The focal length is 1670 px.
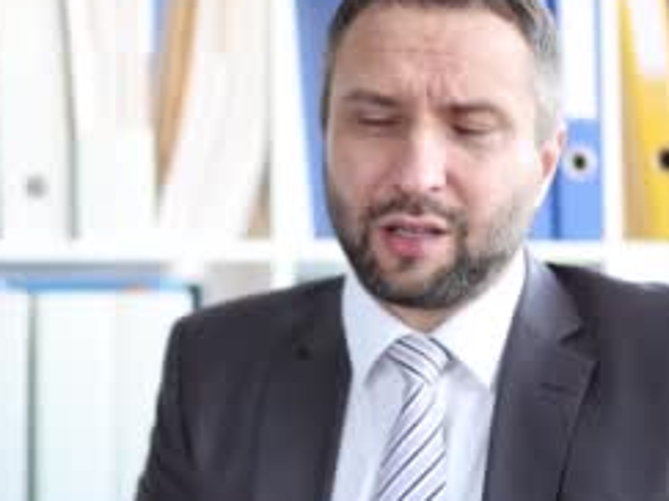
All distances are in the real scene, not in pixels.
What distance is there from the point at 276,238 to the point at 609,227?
0.46 m

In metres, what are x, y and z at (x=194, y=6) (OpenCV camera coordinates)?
(-0.19, -0.33, 2.24)

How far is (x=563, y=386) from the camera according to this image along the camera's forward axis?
1.59m

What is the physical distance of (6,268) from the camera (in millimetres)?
2333

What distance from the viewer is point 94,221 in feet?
7.13

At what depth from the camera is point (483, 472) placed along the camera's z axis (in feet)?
5.19

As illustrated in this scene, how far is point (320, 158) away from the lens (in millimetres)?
2212

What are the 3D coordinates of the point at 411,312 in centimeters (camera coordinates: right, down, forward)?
(8, 6, 167)

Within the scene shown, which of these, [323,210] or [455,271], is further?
[323,210]

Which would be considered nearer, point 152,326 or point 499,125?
point 499,125

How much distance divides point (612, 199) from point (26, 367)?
2.70 feet

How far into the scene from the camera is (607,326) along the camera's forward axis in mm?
1639

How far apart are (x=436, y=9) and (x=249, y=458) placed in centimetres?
48

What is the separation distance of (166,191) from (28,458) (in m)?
0.40

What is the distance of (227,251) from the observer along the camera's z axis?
2.22 m

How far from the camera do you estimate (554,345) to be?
162 cm

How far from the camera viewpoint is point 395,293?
1643 millimetres

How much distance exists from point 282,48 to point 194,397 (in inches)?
27.1

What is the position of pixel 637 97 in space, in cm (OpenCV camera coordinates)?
(40, -20, 231)

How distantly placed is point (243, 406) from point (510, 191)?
13.3 inches
